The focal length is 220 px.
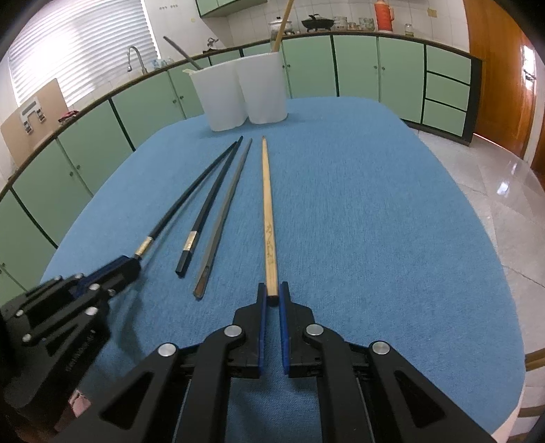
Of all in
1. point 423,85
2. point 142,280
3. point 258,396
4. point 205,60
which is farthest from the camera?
point 205,60

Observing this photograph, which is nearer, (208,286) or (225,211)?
(208,286)

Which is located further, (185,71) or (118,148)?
(118,148)

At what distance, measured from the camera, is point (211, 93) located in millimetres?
303

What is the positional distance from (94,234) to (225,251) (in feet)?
0.74

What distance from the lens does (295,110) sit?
372mm

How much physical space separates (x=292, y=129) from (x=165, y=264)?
0.830 ft

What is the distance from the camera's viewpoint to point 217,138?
0.33 m

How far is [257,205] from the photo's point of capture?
19.1 centimetres

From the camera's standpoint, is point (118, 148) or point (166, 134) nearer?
point (166, 134)

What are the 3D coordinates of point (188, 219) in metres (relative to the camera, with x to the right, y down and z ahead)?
(-0.081, -0.002, 0.196)

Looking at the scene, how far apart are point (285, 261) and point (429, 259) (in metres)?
0.10

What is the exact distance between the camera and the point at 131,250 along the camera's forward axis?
0.18m

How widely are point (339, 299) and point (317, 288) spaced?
1.5cm

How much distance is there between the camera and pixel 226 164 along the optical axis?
0.25 m

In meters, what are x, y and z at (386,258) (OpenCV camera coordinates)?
(0.078, 0.024, 0.130)

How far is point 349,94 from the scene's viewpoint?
149.7cm

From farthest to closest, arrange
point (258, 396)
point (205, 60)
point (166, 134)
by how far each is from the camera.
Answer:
point (205, 60), point (166, 134), point (258, 396)

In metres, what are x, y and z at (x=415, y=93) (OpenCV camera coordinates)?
(1.084, -0.994, 1.143)

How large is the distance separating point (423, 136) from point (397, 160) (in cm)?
156.3

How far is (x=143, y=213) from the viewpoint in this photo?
224mm

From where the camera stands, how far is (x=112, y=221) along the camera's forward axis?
0.23m

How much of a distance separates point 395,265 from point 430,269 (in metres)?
0.03
